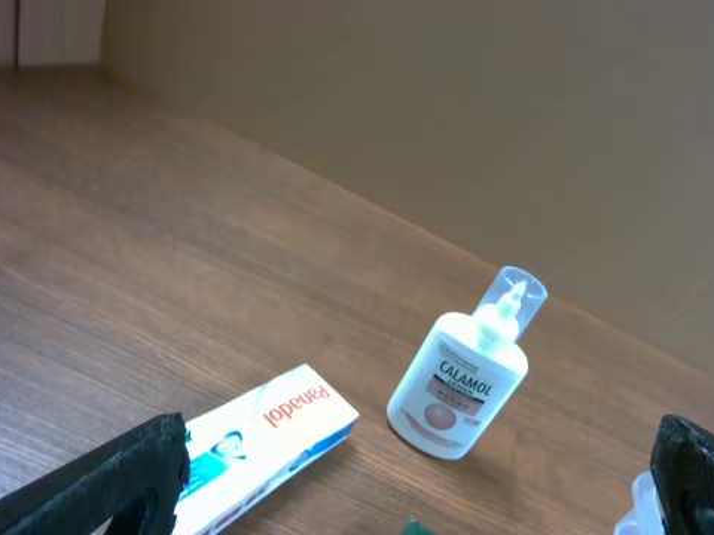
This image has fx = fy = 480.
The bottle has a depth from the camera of 28.9 cm.
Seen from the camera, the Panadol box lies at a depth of 25.2 cm.
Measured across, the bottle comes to 6.2 cm.
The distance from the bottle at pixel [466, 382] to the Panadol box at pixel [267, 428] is 11.5 cm.
